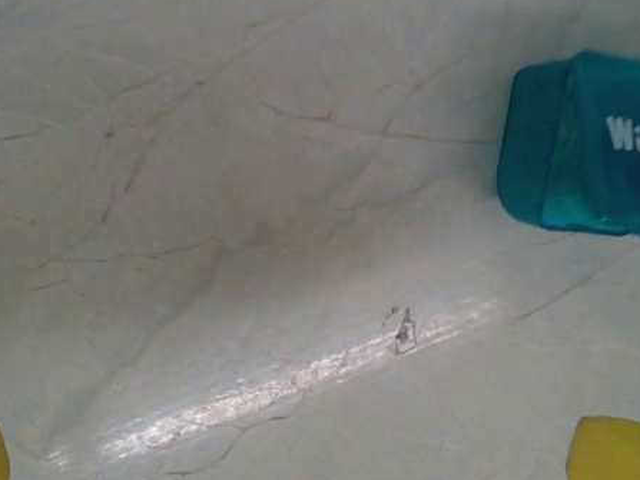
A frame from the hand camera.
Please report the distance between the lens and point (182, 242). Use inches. ~5.0 in
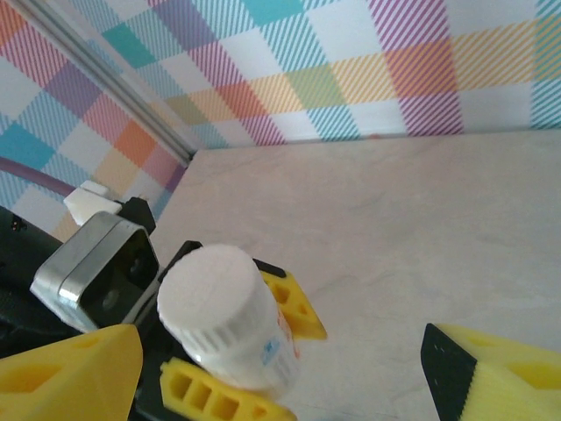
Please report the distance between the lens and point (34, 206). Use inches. ~27.1 in
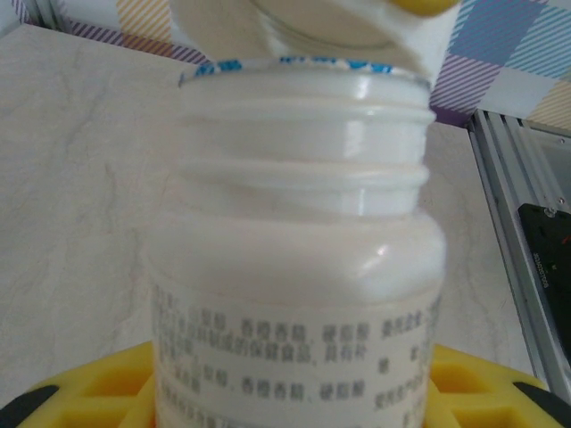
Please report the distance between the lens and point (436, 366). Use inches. ~2.8 in
